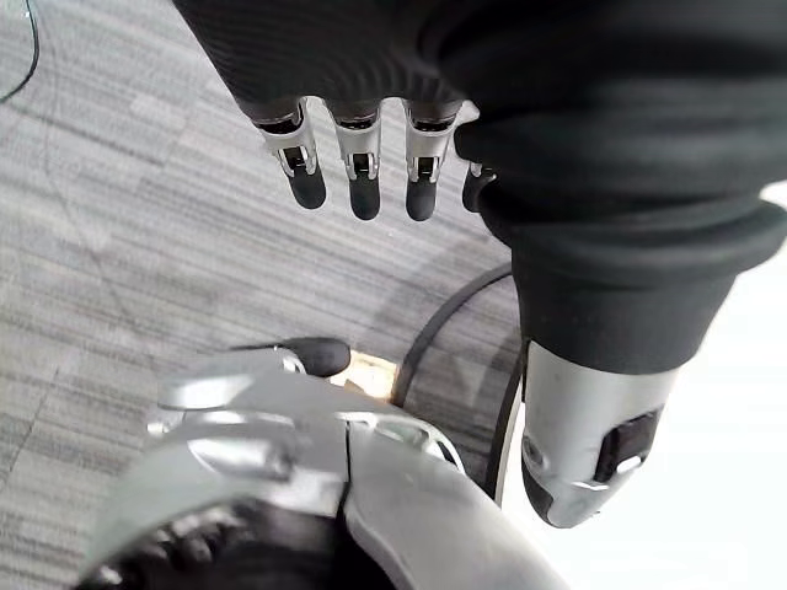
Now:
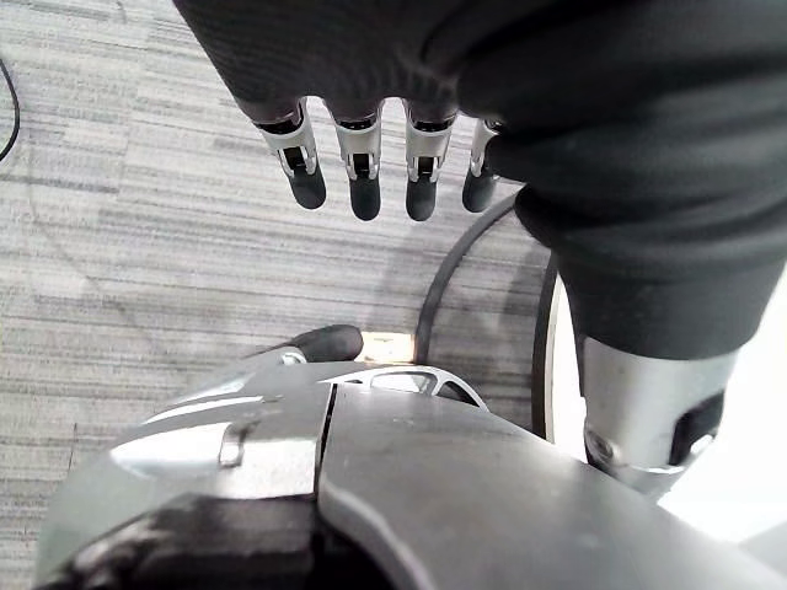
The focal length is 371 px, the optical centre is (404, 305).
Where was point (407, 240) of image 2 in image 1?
[415, 275]
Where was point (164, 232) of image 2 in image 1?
[194, 213]
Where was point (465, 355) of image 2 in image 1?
[445, 398]
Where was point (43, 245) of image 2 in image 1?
[81, 196]
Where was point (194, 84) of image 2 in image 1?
hidden
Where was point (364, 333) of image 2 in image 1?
[353, 352]
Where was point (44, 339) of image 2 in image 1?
[54, 282]
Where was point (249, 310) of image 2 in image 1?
[251, 303]
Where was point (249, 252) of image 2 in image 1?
[266, 249]
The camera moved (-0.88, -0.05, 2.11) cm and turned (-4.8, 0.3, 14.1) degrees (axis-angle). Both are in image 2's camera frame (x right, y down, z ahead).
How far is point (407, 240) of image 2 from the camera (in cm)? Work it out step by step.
Same point in image 1: (415, 275)
Lens distortion: small
Corrected for the turn = (415, 275) rotated by (4.8, -0.3, -14.1) degrees = (402, 242)
Disparity in x = 402 - 407 = -5 px, too small to triangulate
Depth ≈ 64.3 cm
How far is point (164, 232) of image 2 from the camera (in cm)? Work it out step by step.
Same point in image 1: (194, 213)
Lens distortion: small
Corrected for the turn = (194, 213) rotated by (4.8, -0.3, -14.1) degrees = (167, 235)
Disparity in x = 167 - 164 = 3 px, too small to triangulate
Depth ≈ 56.0 cm
